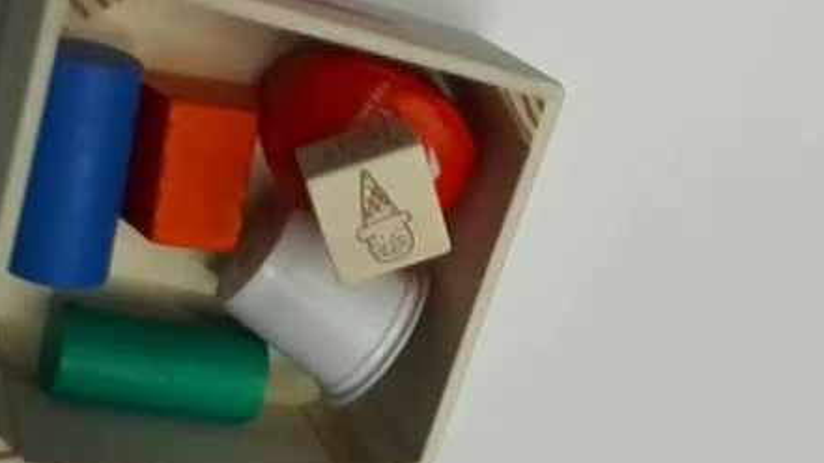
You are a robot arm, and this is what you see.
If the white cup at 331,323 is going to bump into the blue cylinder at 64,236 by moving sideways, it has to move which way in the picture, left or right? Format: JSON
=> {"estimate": "left"}
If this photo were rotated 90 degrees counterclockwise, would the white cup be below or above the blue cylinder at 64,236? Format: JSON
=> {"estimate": "above"}
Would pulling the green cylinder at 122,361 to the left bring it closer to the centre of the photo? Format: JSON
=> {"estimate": "no"}
